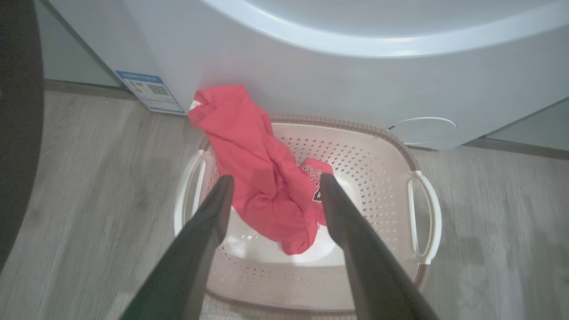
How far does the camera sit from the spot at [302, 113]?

about 37.4 cm

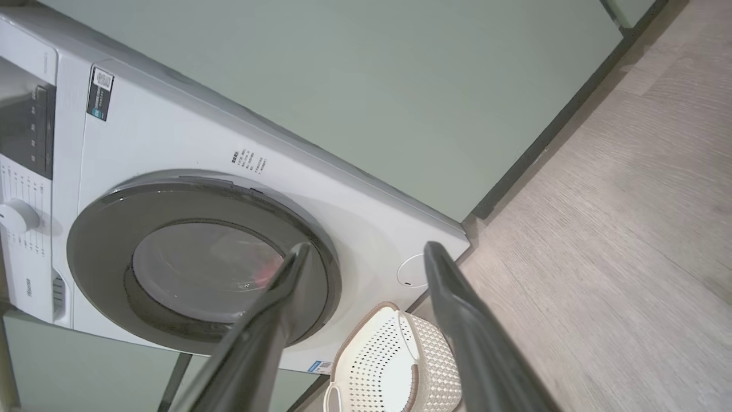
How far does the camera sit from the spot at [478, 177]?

about 56.6 cm

